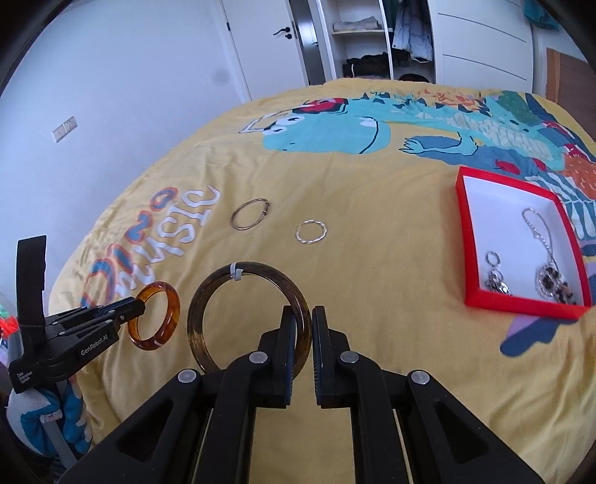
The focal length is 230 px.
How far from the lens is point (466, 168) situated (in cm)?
25.5

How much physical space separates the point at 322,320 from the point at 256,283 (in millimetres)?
173

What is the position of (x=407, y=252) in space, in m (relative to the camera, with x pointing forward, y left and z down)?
(0.247, -0.121, -0.002)

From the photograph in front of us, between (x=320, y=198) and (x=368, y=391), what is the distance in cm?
30.4

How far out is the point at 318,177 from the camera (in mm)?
372

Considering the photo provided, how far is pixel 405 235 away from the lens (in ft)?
0.861

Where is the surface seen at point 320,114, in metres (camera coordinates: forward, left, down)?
(0.598, -0.053, -0.419)

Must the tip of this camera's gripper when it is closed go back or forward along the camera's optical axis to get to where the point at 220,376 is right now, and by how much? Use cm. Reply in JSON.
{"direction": "back", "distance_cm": 5.8}

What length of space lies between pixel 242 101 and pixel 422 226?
250.2 centimetres

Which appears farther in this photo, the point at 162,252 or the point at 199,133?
the point at 199,133

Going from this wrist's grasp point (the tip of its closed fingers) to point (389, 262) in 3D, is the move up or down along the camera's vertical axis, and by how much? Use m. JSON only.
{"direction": "up", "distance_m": 0.027}

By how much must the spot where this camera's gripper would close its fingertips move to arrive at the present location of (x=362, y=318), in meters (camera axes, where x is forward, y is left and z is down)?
(0.083, -0.056, 0.026)

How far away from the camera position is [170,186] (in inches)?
19.58

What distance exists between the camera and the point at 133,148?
3.725 ft

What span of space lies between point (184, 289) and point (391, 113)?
658 millimetres

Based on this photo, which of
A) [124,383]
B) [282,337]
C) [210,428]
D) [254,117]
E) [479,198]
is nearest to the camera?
[210,428]

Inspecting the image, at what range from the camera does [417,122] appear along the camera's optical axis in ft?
1.531

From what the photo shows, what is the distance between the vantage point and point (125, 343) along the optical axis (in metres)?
0.223

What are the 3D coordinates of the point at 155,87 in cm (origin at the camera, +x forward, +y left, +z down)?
(110.7, 110.7, -124.9)

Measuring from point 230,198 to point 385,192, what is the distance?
26.7 cm

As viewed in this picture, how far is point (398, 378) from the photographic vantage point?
69 mm

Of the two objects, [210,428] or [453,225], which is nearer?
[210,428]

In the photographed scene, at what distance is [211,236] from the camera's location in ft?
1.113

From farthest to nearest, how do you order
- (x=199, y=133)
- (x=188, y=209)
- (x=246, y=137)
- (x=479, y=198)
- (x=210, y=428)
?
(x=199, y=133)
(x=246, y=137)
(x=188, y=209)
(x=479, y=198)
(x=210, y=428)

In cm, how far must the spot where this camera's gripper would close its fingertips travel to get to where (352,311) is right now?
10.4

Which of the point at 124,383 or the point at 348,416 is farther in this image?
the point at 124,383

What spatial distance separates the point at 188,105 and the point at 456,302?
2126mm
